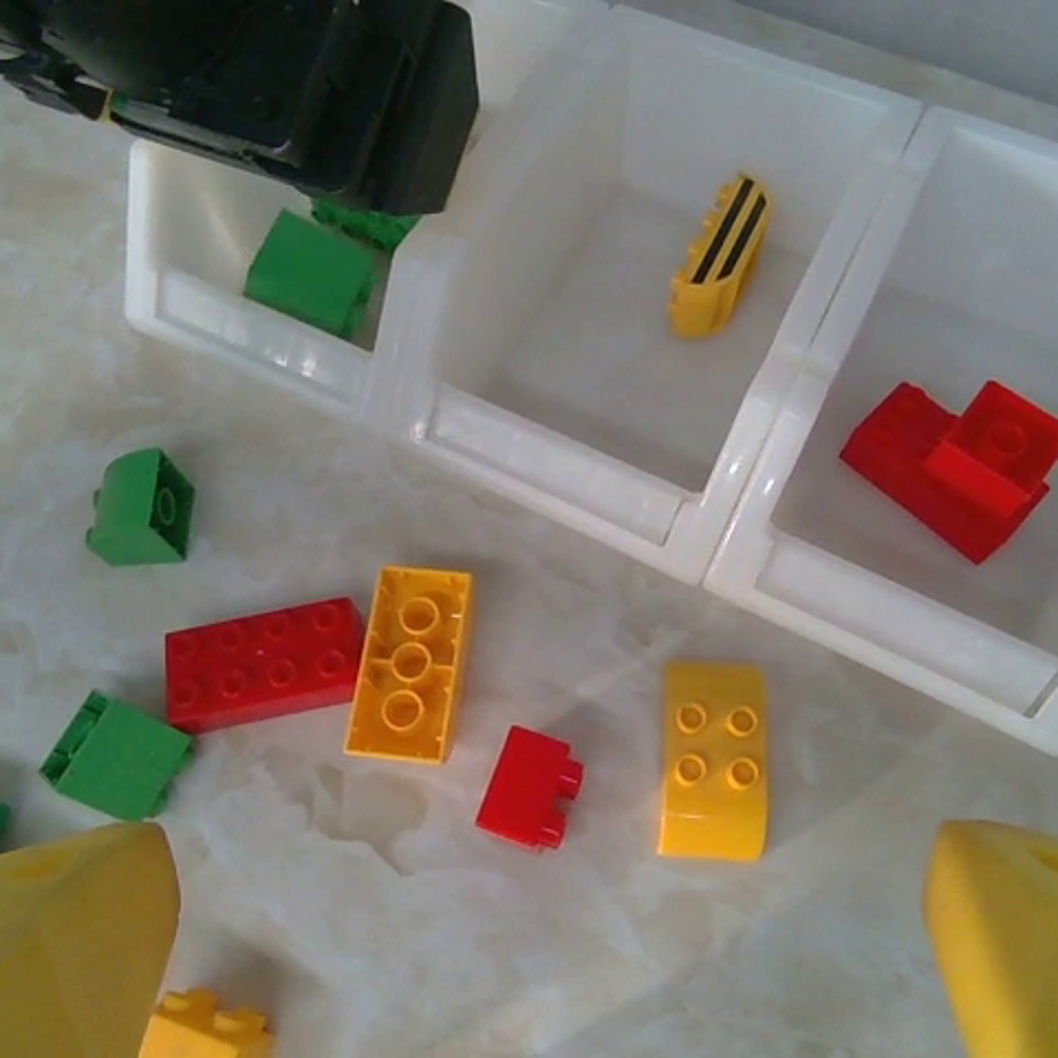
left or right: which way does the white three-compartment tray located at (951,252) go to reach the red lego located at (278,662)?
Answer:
left
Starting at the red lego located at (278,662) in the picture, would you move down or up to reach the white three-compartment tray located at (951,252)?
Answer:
up
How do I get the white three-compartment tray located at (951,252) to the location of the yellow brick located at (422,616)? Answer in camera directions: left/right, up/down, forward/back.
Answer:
197 millimeters left; 136 millimeters down; 36 millimeters back
